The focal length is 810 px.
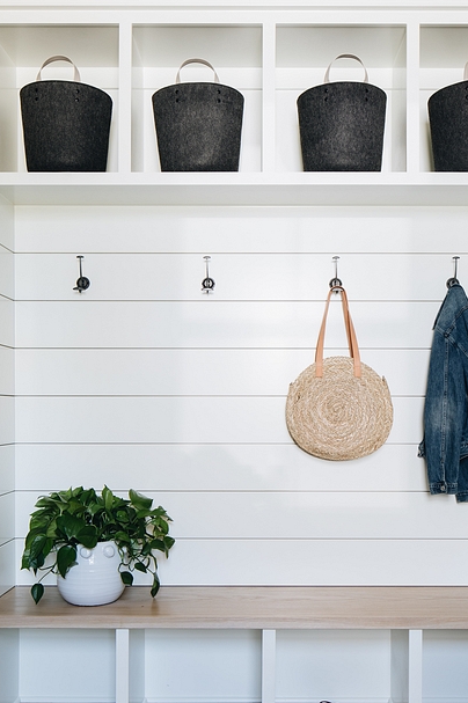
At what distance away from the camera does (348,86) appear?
247 centimetres

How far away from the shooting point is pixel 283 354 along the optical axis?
9.31ft

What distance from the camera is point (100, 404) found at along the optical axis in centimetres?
286

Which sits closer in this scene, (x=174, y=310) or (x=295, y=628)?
(x=295, y=628)

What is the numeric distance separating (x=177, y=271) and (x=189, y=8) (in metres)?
0.84

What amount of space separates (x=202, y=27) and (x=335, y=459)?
1.47 metres

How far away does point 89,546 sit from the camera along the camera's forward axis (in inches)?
98.6

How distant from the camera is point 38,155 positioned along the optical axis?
2584mm

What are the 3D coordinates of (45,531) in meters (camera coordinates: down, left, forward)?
(0.56, 0.58, 2.50)

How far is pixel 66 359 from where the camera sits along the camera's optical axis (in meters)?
2.87

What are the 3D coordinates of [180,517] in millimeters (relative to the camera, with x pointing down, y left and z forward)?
(581, 188, 2819)

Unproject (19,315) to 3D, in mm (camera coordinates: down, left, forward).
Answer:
(-125, 756, 2892)

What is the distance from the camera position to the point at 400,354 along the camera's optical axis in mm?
2820

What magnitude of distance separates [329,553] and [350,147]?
1.36 m

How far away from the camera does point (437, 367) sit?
8.95 ft

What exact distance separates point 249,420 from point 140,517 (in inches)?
20.6

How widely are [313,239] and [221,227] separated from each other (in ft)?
1.06

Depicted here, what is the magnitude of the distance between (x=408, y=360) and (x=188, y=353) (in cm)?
77

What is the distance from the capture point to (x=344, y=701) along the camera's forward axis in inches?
110

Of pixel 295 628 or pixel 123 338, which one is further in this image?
pixel 123 338
